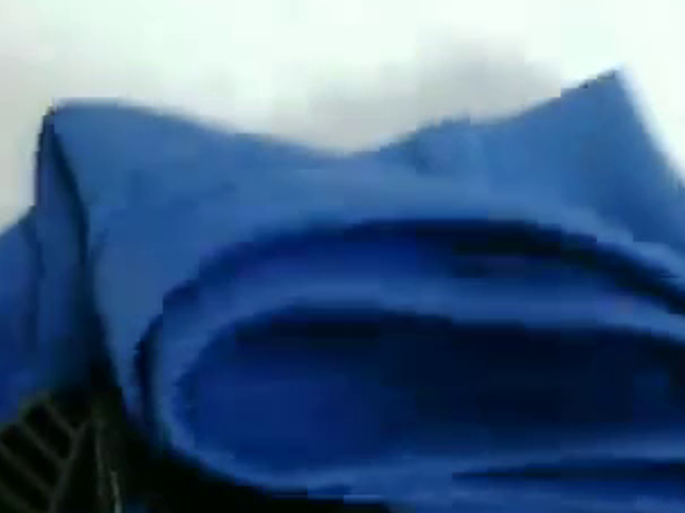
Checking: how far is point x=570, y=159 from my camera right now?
14.5 cm
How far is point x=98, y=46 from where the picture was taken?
14.0 cm
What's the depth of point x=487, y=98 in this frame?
14.7 cm
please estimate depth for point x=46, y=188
13.8 cm
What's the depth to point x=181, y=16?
14.0 cm
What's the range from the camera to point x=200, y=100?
14.3 cm
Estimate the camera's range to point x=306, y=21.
14.2 cm
